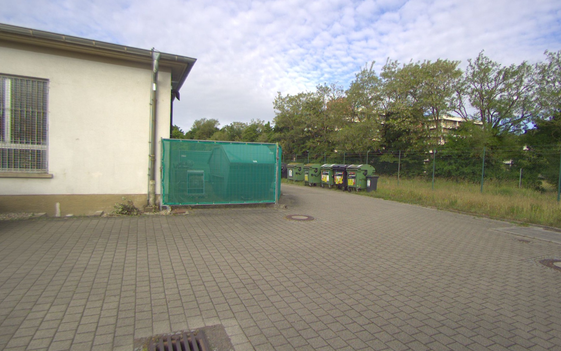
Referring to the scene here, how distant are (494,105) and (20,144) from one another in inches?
1279

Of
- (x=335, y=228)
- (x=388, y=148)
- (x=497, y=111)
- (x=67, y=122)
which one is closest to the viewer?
(x=335, y=228)

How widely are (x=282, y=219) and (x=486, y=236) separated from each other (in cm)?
453

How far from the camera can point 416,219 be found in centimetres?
829

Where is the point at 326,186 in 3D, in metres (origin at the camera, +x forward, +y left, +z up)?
(17.68, -2.64, -0.60)

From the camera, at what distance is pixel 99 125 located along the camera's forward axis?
26.2 feet

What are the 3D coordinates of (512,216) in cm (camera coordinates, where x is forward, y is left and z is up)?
(891, -669, -112)

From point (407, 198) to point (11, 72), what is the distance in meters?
12.9

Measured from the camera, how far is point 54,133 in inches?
300

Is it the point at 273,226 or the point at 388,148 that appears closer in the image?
the point at 273,226

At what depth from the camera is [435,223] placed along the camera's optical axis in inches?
311

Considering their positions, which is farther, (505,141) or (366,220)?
(505,141)

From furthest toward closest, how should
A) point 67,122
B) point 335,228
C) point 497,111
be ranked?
1. point 497,111
2. point 67,122
3. point 335,228

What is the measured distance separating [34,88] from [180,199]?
478 cm

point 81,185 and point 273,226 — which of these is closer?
point 273,226

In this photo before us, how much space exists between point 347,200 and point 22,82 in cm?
1024

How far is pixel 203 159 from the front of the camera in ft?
29.3

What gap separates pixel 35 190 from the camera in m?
7.50

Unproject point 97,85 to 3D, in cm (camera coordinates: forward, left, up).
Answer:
(799, 475, 223)

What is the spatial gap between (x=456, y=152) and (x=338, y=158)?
64.9ft

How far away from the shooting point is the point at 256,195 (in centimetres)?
965

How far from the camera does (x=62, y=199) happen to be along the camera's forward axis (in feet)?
25.5

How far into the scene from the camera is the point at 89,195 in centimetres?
799
